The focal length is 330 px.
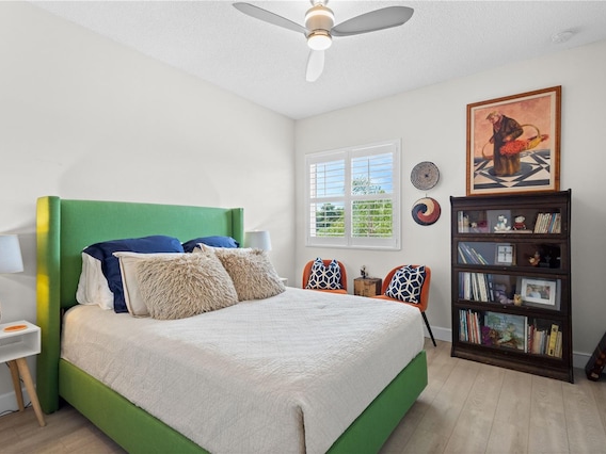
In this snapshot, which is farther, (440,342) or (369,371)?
(440,342)

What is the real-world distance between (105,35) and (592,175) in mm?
4057

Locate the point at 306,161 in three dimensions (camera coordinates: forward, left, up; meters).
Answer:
(4.50, -0.05, 0.88)

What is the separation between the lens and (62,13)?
2353mm

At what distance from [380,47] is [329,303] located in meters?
2.09

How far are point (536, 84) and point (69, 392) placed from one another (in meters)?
4.27

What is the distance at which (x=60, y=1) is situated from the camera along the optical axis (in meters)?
2.24

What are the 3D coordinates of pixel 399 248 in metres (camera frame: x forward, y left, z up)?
(3.72, -1.08, -0.24)

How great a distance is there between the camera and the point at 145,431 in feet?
5.01

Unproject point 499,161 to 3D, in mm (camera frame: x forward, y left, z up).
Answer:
(3093, -1827, 609)

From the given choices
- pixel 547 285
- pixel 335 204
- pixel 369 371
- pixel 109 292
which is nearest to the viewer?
pixel 369 371

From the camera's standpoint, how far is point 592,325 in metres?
2.75

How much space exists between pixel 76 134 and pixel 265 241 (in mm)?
1900

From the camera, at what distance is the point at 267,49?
9.10 ft

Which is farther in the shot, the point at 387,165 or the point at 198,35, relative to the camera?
the point at 387,165

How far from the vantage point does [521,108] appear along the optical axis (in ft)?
9.87

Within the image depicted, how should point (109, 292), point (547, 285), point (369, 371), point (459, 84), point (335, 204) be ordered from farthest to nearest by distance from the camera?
point (335, 204)
point (459, 84)
point (547, 285)
point (109, 292)
point (369, 371)

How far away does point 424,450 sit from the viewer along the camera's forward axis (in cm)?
177

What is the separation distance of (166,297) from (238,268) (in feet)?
2.13

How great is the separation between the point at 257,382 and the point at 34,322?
196 centimetres

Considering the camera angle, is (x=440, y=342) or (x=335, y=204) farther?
(x=335, y=204)

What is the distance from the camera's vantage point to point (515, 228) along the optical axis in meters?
2.84

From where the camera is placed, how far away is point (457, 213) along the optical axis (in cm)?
306
